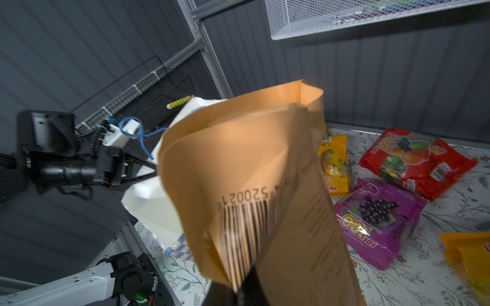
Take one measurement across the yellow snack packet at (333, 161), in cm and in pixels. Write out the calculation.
Real size ≈ 15.7 cm
Edges: (331, 136), (337, 195)
Size in pixels = √((337 - 331)² + (195 - 136)²) = 59 px
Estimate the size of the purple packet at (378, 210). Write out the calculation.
Real size ≈ 16.1 cm
Edges: (354, 249), (394, 186)
Size in pixels = √((394 - 354)² + (249 - 186)²) = 75 px
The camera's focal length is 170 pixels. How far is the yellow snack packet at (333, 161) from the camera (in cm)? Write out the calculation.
Depth = focal length · real size / size in pixels = 170 · 15.7 / 59 = 45.2 cm
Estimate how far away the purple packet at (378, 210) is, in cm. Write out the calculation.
Depth = focal length · real size / size in pixels = 170 · 16.1 / 75 = 36.5 cm
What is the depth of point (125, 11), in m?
0.579
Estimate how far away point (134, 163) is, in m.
0.365
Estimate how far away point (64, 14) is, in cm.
48.4
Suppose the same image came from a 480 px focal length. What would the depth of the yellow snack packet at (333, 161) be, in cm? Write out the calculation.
Depth = focal length · real size / size in pixels = 480 · 15.7 / 59 = 127.7 cm
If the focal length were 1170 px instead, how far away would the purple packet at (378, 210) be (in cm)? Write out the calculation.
Depth = focal length · real size / size in pixels = 1170 · 16.1 / 75 = 251.2 cm
